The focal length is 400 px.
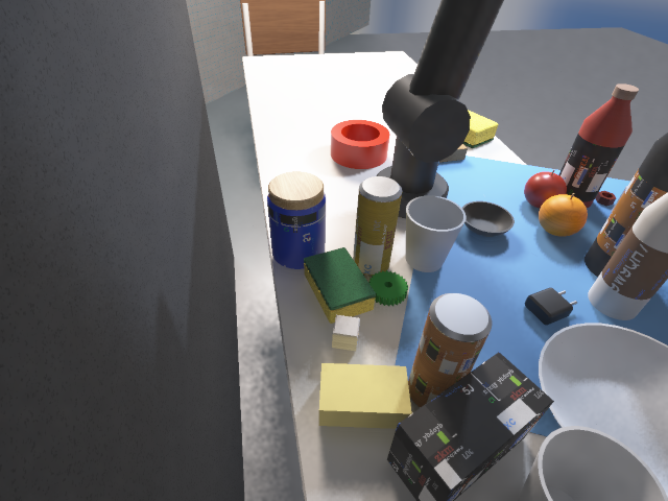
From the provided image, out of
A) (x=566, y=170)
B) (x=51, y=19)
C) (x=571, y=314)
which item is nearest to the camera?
(x=51, y=19)

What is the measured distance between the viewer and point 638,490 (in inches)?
12.04

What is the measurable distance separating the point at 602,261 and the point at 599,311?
7.8 cm

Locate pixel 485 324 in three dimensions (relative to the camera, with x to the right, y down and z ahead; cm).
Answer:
(12.7, 6.2, 33.8)

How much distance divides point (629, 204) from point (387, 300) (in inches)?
12.94

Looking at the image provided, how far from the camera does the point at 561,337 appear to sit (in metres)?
0.454

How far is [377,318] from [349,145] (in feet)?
1.217

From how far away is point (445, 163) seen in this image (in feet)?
2.627

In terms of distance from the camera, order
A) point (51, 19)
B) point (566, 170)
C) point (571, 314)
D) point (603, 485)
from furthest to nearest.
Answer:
point (566, 170) > point (571, 314) > point (603, 485) > point (51, 19)

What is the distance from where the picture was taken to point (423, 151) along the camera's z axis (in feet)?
1.914

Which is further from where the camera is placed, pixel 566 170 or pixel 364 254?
pixel 566 170

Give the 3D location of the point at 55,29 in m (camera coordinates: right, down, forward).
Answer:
(-0.202, -0.160, 0.292)

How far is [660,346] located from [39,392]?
56.9cm

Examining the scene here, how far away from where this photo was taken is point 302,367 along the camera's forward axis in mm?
454

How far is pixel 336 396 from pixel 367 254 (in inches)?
7.88

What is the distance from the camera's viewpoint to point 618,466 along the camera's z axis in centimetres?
31.9

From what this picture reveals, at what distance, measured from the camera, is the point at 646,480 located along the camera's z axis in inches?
11.82

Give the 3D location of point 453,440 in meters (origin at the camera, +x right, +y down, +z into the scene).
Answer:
(0.096, 0.152, 0.322)

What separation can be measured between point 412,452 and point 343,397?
8.8 cm

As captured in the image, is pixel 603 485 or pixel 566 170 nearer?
pixel 603 485

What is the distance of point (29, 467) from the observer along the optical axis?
202 mm

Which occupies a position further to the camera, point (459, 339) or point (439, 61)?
point (439, 61)

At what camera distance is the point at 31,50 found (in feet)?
0.834
